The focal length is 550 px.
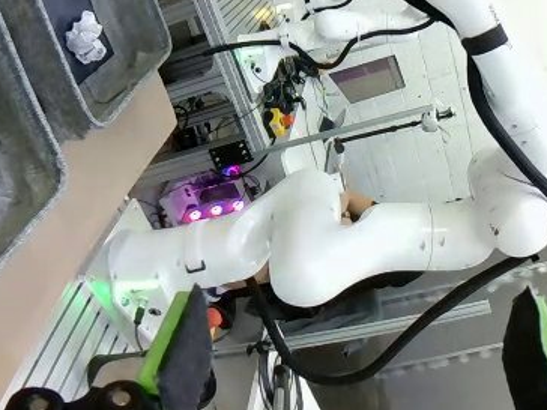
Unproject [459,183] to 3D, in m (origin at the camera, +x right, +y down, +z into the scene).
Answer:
(1.319, -0.142, 3.736)

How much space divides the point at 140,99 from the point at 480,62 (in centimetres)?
53.2

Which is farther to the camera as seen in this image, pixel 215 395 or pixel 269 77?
pixel 269 77

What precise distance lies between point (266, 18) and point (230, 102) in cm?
52.9

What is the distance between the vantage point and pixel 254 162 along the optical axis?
2.079 m

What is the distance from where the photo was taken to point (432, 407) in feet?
10.265

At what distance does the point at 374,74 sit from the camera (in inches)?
105.77

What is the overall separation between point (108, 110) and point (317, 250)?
347 mm

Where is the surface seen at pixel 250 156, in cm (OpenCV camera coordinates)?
(-9.2, -18.6, 211.6)

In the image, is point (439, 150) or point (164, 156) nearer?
point (164, 156)

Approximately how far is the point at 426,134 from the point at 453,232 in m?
2.965

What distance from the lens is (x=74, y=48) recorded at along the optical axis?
2.223ft

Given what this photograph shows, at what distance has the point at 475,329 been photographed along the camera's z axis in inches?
133.23

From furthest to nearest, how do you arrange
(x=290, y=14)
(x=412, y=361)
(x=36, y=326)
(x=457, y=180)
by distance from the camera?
1. (x=457, y=180)
2. (x=412, y=361)
3. (x=290, y=14)
4. (x=36, y=326)

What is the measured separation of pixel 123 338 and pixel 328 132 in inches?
71.67

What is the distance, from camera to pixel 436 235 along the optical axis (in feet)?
2.501

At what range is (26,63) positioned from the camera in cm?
54.4

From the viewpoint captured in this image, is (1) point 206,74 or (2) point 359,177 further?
(2) point 359,177

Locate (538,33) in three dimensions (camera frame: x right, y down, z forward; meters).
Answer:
(1.674, -1.083, 3.062)

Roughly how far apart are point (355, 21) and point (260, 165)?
74.9 centimetres

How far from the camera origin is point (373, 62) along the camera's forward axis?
2.617 meters

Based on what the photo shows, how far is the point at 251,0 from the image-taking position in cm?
222.1

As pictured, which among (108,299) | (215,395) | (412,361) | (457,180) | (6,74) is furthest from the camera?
(457,180)
